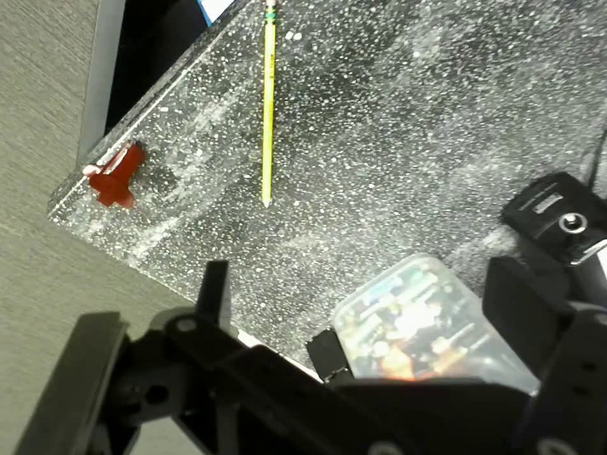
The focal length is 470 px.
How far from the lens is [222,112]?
38.5 cm

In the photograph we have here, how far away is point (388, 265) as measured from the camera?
0.548 meters

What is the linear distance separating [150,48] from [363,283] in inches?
13.33

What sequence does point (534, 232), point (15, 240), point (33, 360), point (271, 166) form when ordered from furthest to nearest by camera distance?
point (33, 360), point (15, 240), point (534, 232), point (271, 166)

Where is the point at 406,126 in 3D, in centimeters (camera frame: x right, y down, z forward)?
(9.5, -9.4, 44.4)

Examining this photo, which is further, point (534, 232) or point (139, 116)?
point (534, 232)

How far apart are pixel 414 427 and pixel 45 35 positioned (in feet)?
4.214

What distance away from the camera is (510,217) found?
528 millimetres

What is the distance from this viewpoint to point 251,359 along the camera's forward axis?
96 millimetres

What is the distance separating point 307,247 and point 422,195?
0.431 ft

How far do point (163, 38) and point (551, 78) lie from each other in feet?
1.179

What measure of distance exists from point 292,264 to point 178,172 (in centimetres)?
16.6

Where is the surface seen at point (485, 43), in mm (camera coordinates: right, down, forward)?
(158, -161, 420)

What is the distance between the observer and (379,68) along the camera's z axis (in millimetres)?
404

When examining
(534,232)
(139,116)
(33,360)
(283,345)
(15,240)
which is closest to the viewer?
(139,116)

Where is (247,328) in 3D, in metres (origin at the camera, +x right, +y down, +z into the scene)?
(-0.066, 0.119, 0.553)

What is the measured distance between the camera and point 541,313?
0.442 ft

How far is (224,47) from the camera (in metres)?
0.355

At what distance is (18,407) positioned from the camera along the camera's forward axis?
68.21 inches

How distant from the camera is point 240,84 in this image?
37.5 centimetres

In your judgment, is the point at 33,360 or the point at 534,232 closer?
the point at 534,232

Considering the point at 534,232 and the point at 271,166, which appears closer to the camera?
the point at 271,166

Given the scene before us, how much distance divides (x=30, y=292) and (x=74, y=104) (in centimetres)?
65.7
